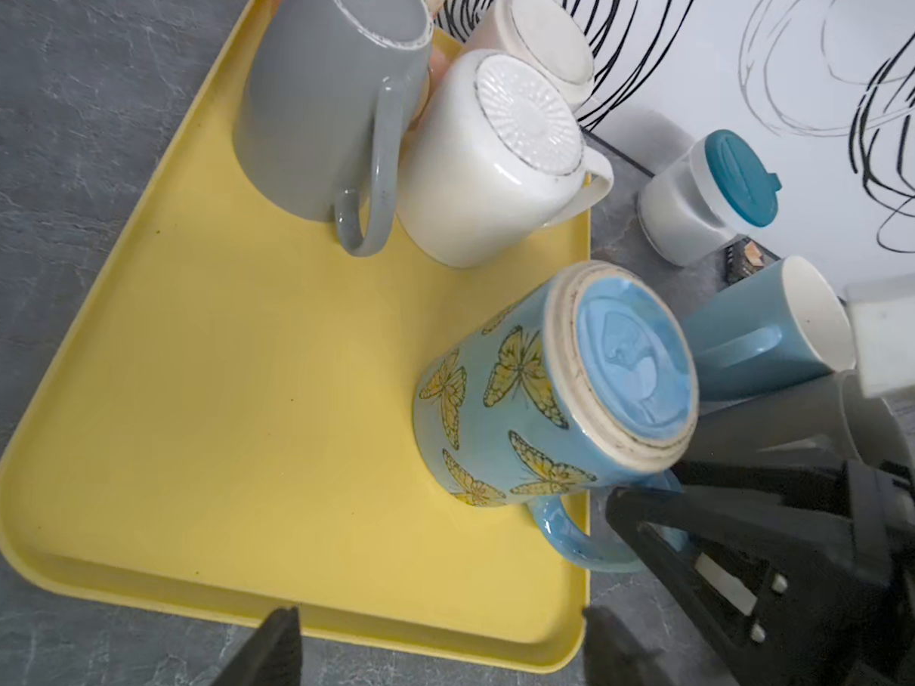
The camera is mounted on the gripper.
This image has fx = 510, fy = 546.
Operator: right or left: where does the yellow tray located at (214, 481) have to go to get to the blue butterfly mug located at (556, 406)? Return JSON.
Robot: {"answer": "right"}
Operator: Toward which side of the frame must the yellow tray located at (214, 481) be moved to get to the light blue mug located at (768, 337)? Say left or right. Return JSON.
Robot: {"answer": "right"}
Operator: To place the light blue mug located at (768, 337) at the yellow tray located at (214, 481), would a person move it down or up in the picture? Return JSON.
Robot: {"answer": "down"}
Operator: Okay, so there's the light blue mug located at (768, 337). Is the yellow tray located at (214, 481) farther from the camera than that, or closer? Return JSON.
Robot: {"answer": "closer"}
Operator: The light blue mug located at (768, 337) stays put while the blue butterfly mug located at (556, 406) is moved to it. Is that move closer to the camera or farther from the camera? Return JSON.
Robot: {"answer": "farther"}
